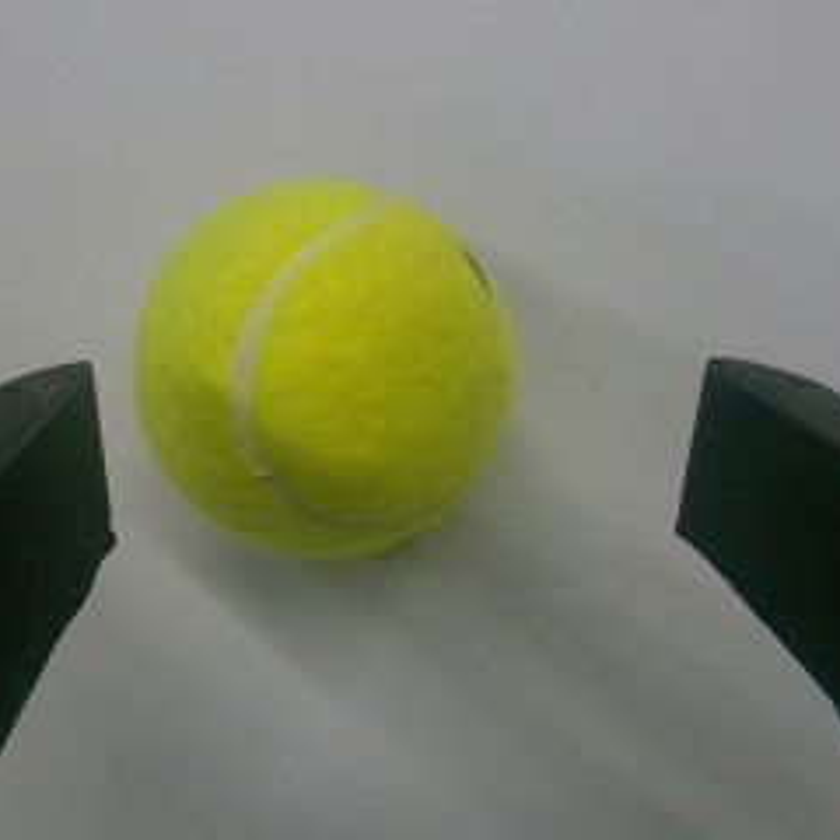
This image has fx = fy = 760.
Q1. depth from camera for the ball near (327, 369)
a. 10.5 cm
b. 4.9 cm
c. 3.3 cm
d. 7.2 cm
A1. a

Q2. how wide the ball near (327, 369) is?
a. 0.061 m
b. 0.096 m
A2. a

